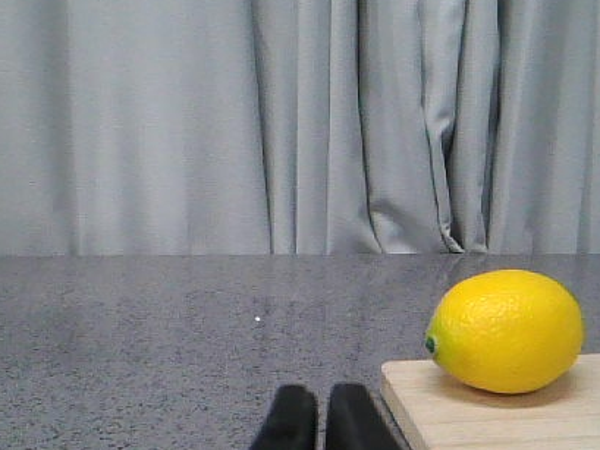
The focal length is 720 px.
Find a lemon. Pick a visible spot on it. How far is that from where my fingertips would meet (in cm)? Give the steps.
Where the fingertips would meet: pixel (321, 434), depth ≈ 11.6 cm
Lemon: pixel (505, 332), depth ≈ 36.3 cm
Ahead = object depth - fingertip depth = 36.3 - 11.6 = 24.7 cm
Right of the fingertips ≈ 9.1 cm
Down from the fingertips ≈ 1.8 cm
Distance = √(ahead² + right² + down²) = √(24.7² + 9.1² + 1.8²) = 26.4 cm
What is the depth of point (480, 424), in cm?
35.8
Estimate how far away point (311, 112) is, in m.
0.719
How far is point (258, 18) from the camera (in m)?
0.725
